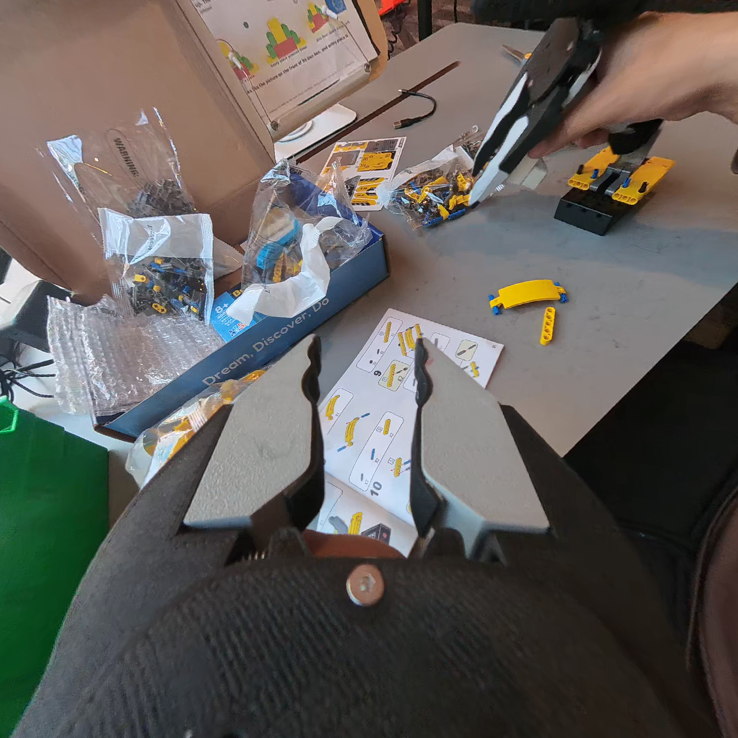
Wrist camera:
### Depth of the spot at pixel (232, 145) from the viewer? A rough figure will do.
16 in

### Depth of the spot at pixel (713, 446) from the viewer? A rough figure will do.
12 in

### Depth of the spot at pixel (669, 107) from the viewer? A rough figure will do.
9 in

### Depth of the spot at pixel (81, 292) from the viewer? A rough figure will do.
15 in

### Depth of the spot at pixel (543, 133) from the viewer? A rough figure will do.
10 in

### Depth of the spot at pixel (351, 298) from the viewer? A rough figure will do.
14 in

